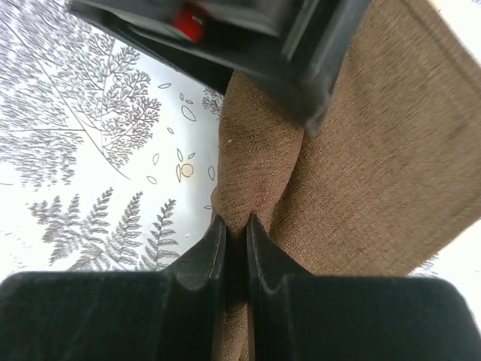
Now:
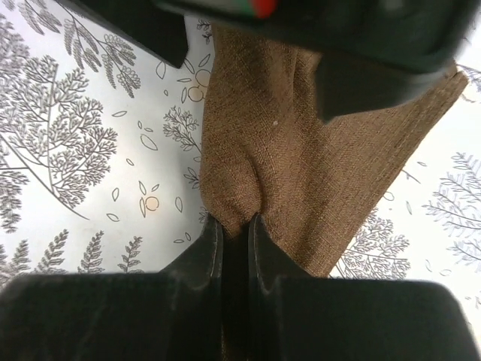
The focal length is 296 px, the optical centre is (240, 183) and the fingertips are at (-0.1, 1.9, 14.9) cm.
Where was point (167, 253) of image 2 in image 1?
[196, 217]
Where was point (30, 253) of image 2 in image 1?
[80, 205]
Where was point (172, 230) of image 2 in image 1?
[203, 196]
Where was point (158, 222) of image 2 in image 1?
[191, 187]
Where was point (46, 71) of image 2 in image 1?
[105, 44]
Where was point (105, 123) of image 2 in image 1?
[151, 94]
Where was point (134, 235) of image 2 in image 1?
[169, 197]
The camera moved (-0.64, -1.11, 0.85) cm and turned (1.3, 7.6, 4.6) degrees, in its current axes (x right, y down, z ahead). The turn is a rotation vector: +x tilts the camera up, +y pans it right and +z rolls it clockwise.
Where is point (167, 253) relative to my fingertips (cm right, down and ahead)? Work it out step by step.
Same point in image 1: (196, 217)
Lens distortion: small
Corrected for the turn = (196, 217) rotated by (-1.3, -7.6, -4.6) degrees = (158, 230)
Shift in y = 230 - 253 = -23 px
Pixels from centre = 230 - 183 = 47 px
Depth = (focal length * move down - pixels from centre * move ahead) / shift = (296 * (-1.11) - 47 * 0.85) / (-23) = (-328.56 - 39.95) / (-23) = -368.51 / (-23) = 16.0 cm
Right of the camera = (x - centre x) * depth / focal length = (167 - 240) * 16.0 / 296 = -3.9 cm
Down from the camera = (y - centre y) * depth / focal length = (253 - 183) * 16.0 / 296 = 3.8 cm
Offset = (right, down, depth) - fingertips = (-3.9, 3.8, 16.0) - (-0.1, 1.9, 14.9) = (-3.8, 1.9, 1.1) cm
Is that point where the fingertips would close? no
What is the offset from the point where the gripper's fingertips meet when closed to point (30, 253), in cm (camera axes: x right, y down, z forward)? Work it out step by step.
Same point in image 1: (80, 205)
Lens distortion: small
Corrected for the turn = (80, 205) rotated by (-1.3, -7.6, -4.6) degrees = (27, 230)
Shift in y = 230 - 253 = -23 px
Pixels from centre = 230 - 183 = 47 px
Depth = (focal length * move down - pixels from centre * move ahead) / shift = (296 * (-1.11) - 47 * 0.85) / (-23) = (-328.56 - 39.95) / (-23) = -368.51 / (-23) = 16.0 cm
Right of the camera = (x - centre x) * depth / focal length = (30 - 240) * 16.0 / 296 = -11.4 cm
Down from the camera = (y - centre y) * depth / focal length = (253 - 183) * 16.0 / 296 = 3.8 cm
Offset = (right, down, depth) - fingertips = (-11.4, 3.8, 16.0) - (-0.1, 1.9, 14.9) = (-11.3, 1.9, 1.1) cm
Is that point where the fingertips would close? no
